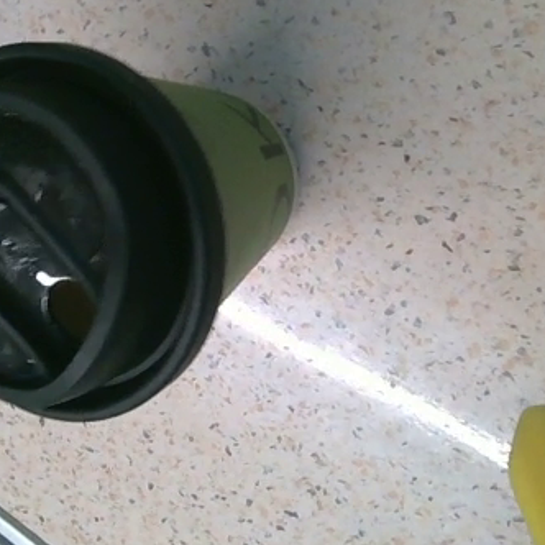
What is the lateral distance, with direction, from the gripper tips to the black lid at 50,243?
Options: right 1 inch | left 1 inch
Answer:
left 1 inch
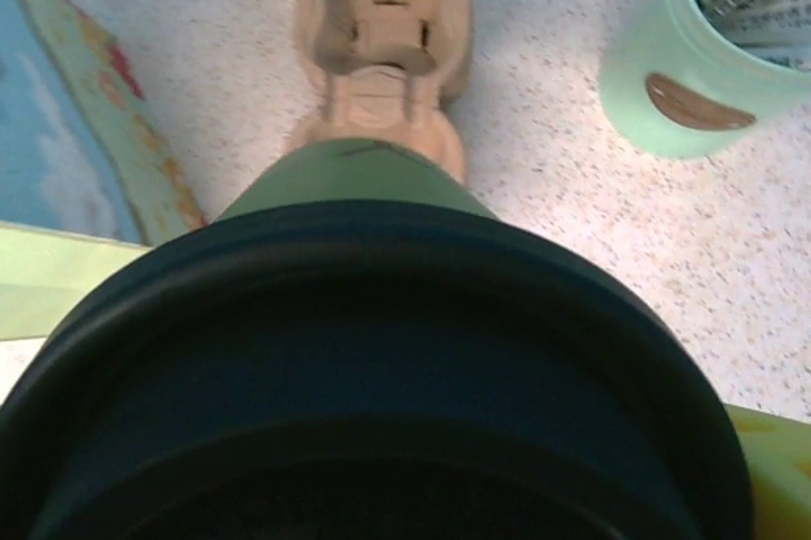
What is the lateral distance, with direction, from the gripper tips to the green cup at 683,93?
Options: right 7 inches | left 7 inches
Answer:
right 7 inches
